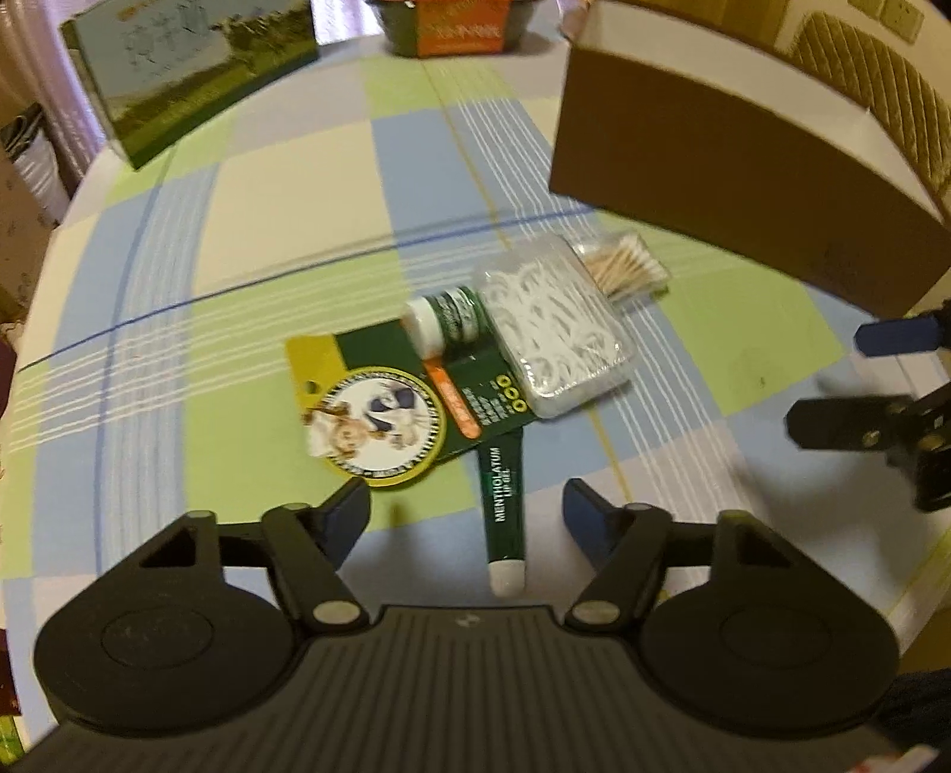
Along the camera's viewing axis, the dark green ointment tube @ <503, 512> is 19.0 cm out.
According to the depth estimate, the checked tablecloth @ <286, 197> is 30.1 cm from the camera.
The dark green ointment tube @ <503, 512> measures 1.8 cm across.
